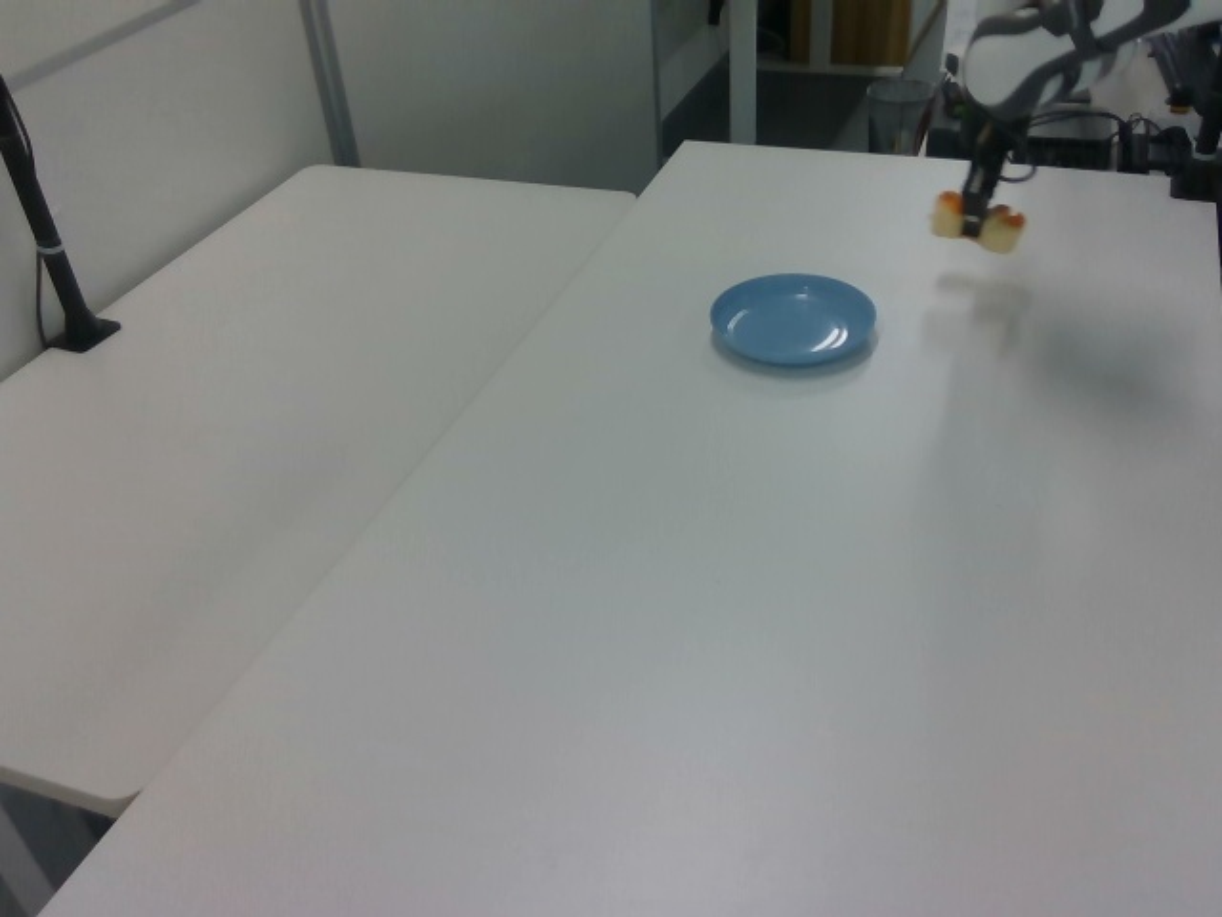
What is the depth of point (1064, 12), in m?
1.059
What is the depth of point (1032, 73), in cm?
111.2
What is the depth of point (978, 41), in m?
1.146
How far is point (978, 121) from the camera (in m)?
1.314
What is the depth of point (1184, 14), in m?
0.990
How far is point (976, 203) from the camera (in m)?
1.362
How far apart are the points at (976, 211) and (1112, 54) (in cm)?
26.1
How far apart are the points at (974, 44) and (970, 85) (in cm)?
3.9
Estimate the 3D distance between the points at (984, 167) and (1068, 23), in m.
0.294
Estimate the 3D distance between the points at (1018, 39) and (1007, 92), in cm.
5.2
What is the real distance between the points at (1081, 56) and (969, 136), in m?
0.273
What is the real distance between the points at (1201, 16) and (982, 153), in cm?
35.3
